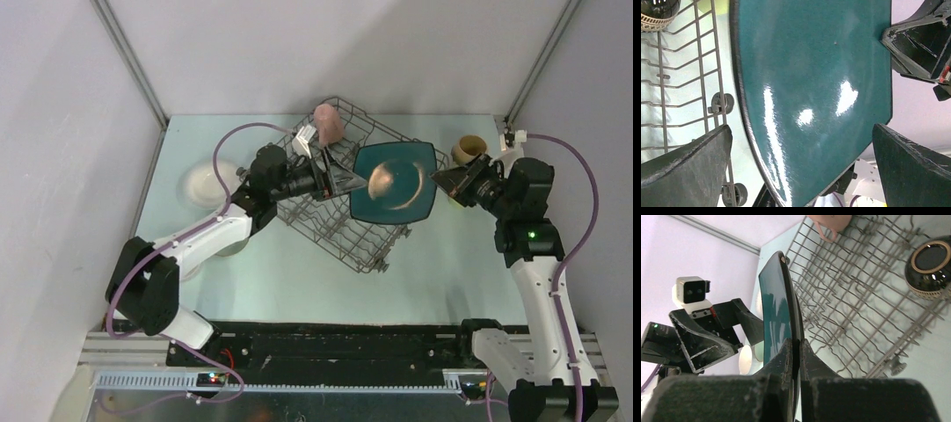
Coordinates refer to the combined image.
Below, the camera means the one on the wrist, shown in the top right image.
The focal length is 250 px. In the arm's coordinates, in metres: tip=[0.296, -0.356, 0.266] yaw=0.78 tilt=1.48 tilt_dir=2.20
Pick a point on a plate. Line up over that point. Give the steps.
Plate: at (813, 63)
Spot straight below the gripper: (788, 130)
Error right in the image ≈ -0.004 m
Error up in the image ≈ 0.042 m
Image right, in the arm's axes = (cos(yaw), sin(yaw)) = (cos(0.78), sin(0.78)) = (0.711, 0.703)
Image up, in the arm's axes = (-sin(yaw), cos(yaw)) = (-0.703, 0.711)
Move = error right × image right + error up × image up = -0.004 × (0.711, 0.703) + 0.042 × (-0.703, 0.711) = (-0.032, 0.027) m
Target = tip + move = (0.296, -0.356) + (-0.032, 0.027) = (0.264, -0.329) m
Distance to move = √((-0.032)² + 0.027²) = 0.042 m
Lined up before the move (within 0.02 m)? 0.042 ≥ 0.02, so no
